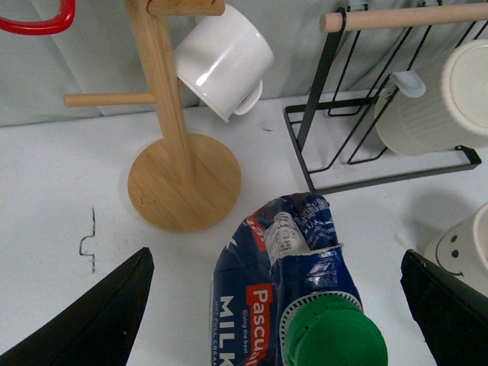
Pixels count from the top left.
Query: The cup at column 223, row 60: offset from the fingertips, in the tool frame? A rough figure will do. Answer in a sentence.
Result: Go 2 cm to the left, 4 cm up and 17 cm forward.
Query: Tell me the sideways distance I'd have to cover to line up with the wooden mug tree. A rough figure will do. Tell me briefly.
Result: From here, 7 cm to the left.
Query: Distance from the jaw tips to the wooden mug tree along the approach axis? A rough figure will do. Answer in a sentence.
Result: The wooden mug tree is 21 cm ahead.
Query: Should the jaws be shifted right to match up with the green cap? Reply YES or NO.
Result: YES
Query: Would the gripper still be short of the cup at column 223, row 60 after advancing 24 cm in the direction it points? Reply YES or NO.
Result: NO
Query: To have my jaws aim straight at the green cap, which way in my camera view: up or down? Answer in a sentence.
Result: The answer is down.
